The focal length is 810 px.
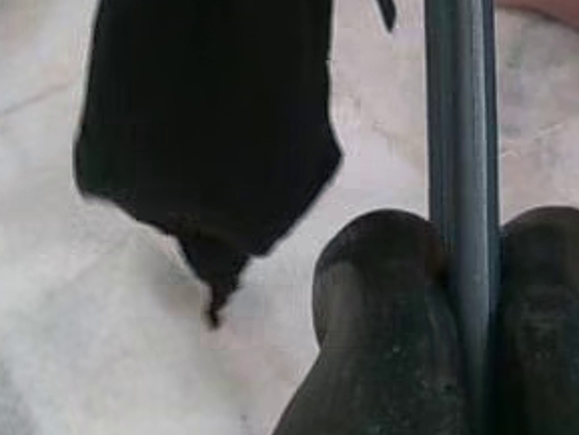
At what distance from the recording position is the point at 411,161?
2.952ft

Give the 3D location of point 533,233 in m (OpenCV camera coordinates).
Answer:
(0.027, 0.002, 0.085)

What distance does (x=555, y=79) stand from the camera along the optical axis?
95.2 cm

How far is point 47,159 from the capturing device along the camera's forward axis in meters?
0.865

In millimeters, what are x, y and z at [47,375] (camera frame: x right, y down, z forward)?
(-223, 149, 787)

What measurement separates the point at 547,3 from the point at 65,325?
654 millimetres

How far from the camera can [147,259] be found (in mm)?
835

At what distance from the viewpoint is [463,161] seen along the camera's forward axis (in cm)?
8.5

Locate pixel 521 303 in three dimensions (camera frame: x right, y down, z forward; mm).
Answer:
(22, 8, 74)

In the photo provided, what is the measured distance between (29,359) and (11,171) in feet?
0.642

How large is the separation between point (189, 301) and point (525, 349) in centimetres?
77.0

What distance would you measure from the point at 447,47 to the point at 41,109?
85.0 cm

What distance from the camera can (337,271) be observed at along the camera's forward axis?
8.9cm

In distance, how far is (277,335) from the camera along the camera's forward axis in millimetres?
819

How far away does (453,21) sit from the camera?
86 millimetres

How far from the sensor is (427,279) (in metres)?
0.079
